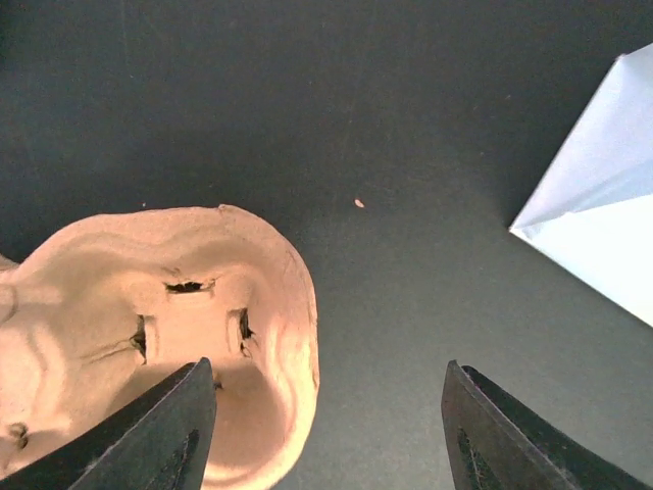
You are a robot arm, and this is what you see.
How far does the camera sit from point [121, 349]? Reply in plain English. Looks like 16.8 centimeters.
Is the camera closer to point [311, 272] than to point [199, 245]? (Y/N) N
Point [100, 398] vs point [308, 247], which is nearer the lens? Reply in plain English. Closer: point [100, 398]
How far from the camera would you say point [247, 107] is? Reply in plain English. Close to 20.0 centimeters.
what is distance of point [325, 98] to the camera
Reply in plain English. Maybe 20.2 centimeters.
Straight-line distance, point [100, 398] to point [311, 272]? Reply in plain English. 10.5 centimeters or so.
